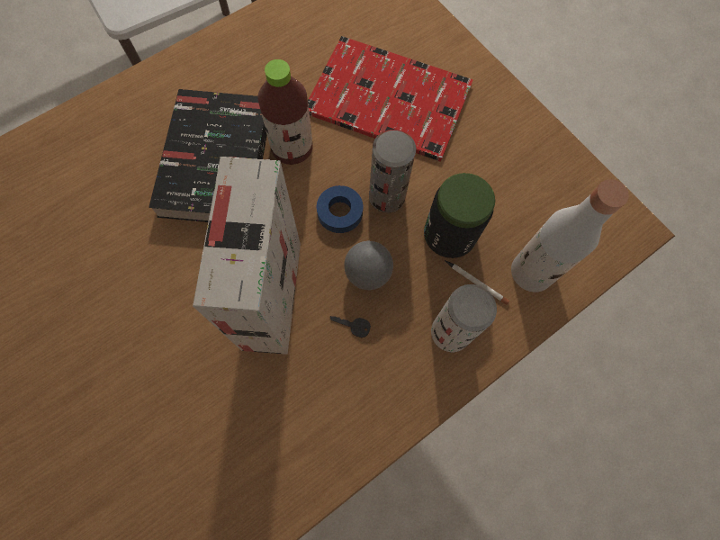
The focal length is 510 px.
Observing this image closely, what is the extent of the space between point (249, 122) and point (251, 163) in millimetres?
267

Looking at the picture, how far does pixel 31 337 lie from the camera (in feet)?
2.203

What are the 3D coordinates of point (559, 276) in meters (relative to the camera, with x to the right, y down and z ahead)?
(0.250, 0.008, 0.647)

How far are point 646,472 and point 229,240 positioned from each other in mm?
1439

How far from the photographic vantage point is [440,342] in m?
0.650

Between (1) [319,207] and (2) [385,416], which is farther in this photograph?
(1) [319,207]

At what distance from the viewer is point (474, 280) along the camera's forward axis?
701 millimetres

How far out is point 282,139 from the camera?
700 millimetres

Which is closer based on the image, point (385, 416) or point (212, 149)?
point (385, 416)

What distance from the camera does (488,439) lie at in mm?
1444

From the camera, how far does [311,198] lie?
2.444ft

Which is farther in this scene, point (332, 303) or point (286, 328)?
point (332, 303)

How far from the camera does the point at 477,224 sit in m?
0.618

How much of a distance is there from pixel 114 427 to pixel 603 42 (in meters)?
2.043

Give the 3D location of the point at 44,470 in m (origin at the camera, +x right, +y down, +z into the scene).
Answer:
(-0.379, 0.241, 0.619)

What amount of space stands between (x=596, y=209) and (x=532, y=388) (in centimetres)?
109.9

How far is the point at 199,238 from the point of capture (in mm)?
721
